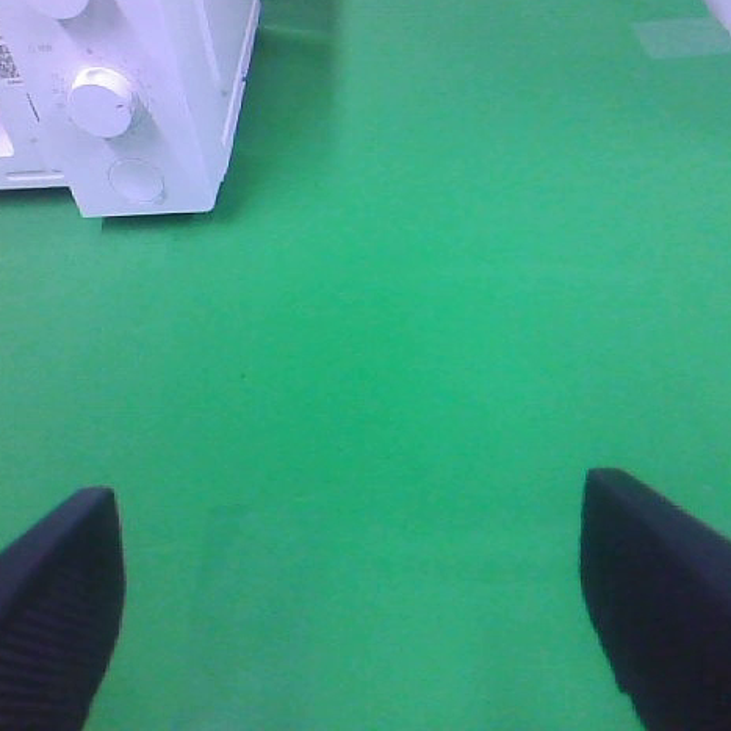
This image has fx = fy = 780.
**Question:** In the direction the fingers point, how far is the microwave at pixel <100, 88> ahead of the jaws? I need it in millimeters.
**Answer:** 362 millimeters

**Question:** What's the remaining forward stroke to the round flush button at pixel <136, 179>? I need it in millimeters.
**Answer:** 408 millimeters

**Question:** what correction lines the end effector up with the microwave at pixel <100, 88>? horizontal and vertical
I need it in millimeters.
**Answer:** Left: 129 millimeters, up: 46 millimeters

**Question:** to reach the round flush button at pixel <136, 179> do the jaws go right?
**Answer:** No

